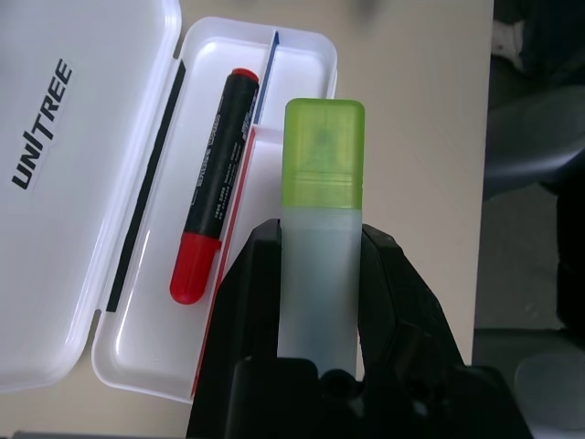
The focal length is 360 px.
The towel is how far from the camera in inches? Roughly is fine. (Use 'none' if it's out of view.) none
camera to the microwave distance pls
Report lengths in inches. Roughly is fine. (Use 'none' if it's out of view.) none
